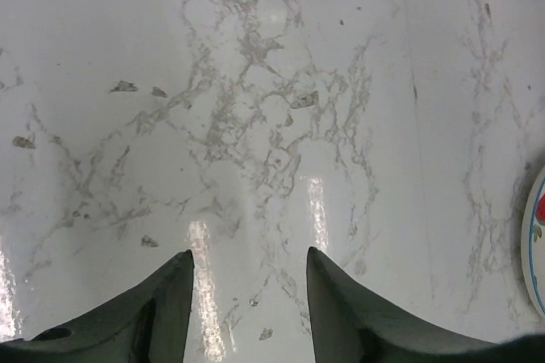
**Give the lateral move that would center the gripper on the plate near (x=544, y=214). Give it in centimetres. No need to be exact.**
right: 31 centimetres

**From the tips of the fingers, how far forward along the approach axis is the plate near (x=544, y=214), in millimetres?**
177 millimetres

